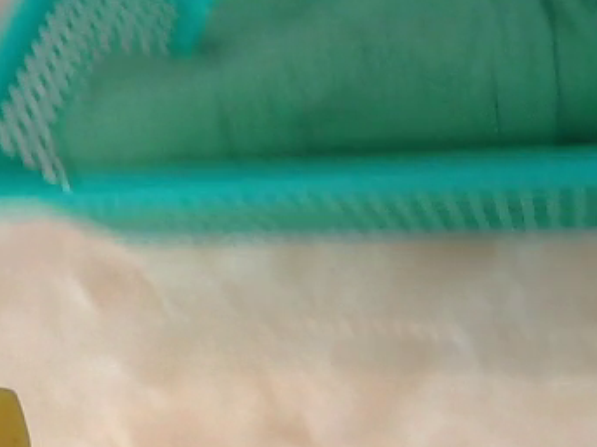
Input: Quick one: the basket at pixel (326, 173) or the point at (28, 11), which is farther out from the camera?
Output: the point at (28, 11)
Input: In the actual world, the basket at pixel (326, 173) is how far from the pants at pixel (376, 72)?
Output: 56 millimetres
Input: How far into the scene is the pants at pixel (376, 72), counting from the camera?
Output: 286 millimetres
Input: Farther one, the point at (18, 106) or the point at (307, 54)?
Output: the point at (18, 106)
Input: From the camera's point of view, is the point at (244, 7) or the point at (277, 411) farther away?
Output: the point at (244, 7)
Input: What distance is the point at (385, 239) from the camera at?
Output: 356 millimetres
